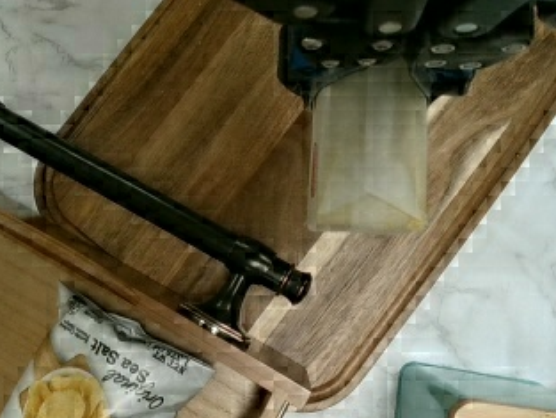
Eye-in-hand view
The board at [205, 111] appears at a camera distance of 0.447 metres.
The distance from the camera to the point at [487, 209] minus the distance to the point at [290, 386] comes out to 0.121 metres.
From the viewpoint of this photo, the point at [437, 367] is 0.416 metres away.
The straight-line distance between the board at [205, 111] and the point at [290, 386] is 0.234 metres.
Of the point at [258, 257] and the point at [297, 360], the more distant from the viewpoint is the point at [297, 360].
